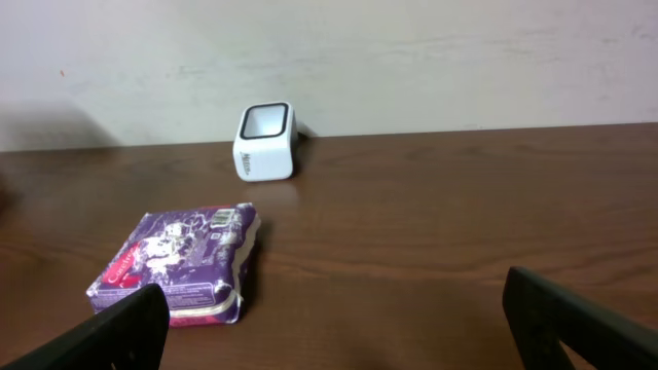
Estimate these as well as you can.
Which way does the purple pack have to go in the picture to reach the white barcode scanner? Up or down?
up
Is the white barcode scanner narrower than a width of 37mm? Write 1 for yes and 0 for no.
0
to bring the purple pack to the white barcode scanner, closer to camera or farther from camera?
farther
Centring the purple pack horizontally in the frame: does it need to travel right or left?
right
